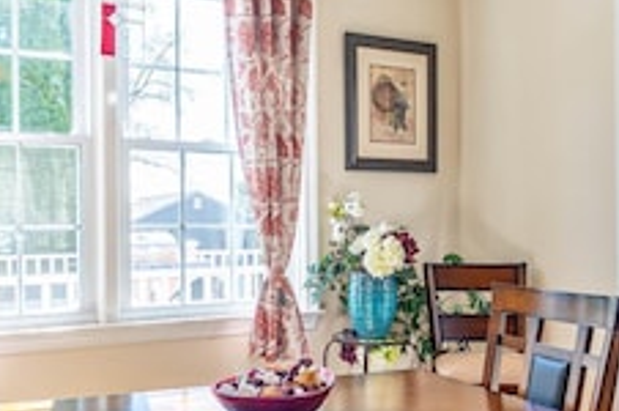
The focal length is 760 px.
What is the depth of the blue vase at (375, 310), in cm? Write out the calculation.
Opposite edges: (368, 272), (368, 340)
Physical size ≈ 26.5 cm
Size in pixels = 340 - 272 = 68 px
Depth = focal length · physical size / size in pixels = 760 · 26.5 / 68 = 296.2 cm
